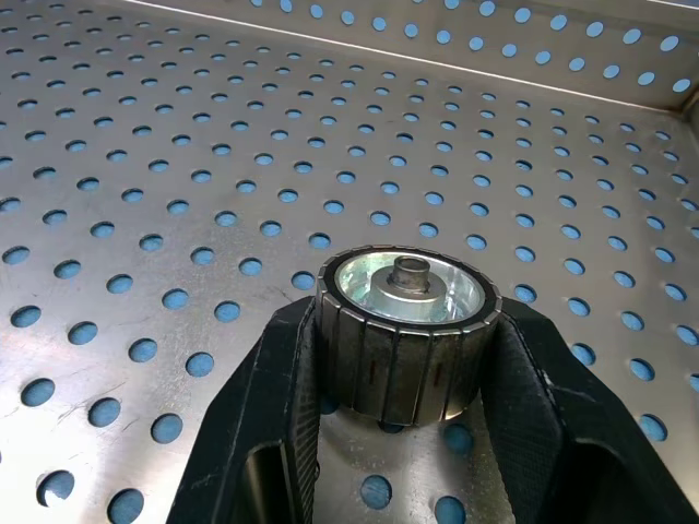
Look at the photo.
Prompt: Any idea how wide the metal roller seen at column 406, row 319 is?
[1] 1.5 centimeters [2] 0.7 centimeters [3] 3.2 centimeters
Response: 3

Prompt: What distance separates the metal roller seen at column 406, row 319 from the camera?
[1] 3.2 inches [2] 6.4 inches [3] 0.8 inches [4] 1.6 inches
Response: 1

